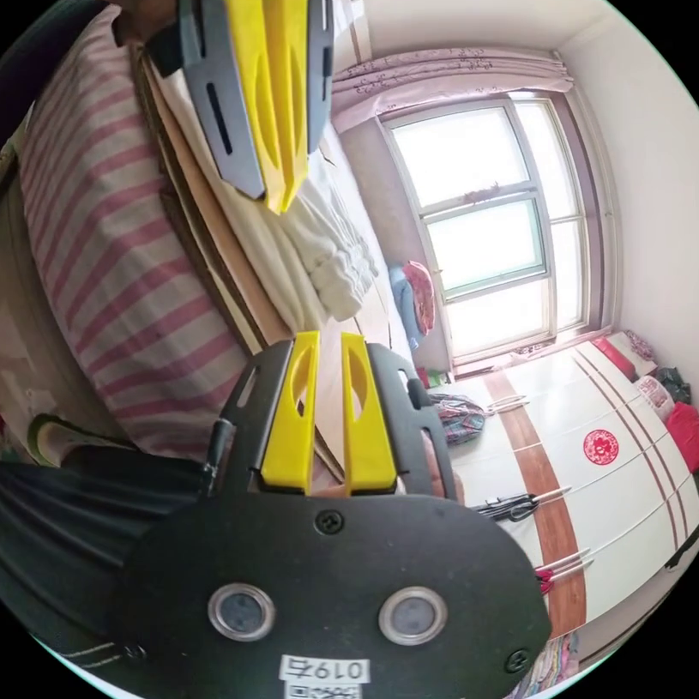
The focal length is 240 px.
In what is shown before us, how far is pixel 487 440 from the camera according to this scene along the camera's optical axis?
2.038 meters

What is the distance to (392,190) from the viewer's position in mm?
2214

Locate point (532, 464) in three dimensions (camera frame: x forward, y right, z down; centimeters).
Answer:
(162.2, 158.6, 99.2)

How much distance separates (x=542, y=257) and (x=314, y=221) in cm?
371.0

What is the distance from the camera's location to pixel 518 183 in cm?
213.4

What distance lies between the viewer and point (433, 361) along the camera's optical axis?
311.8 centimetres

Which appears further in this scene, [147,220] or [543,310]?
[543,310]

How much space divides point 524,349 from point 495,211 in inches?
76.30

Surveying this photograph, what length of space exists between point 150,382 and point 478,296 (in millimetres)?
3352

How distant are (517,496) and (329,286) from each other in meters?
2.099

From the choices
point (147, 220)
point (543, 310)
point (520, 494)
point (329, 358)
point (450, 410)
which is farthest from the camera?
point (543, 310)

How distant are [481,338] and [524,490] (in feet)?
7.323

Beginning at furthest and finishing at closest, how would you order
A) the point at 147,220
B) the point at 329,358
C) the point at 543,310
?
the point at 543,310 > the point at 329,358 > the point at 147,220

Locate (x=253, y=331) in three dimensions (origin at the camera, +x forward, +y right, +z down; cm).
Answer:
(25.3, -10.6, -2.0)

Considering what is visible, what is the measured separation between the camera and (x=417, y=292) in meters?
2.202

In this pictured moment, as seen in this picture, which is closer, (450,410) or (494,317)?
(450,410)

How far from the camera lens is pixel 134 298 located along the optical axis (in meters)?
0.201

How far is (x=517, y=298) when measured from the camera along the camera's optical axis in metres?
2.890

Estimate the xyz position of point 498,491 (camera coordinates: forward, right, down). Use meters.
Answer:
(1.560, 1.219, 1.146)

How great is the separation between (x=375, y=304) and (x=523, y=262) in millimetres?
3002

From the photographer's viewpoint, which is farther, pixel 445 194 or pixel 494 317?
pixel 494 317

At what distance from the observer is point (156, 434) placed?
335 mm

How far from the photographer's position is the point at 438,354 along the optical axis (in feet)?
10.087
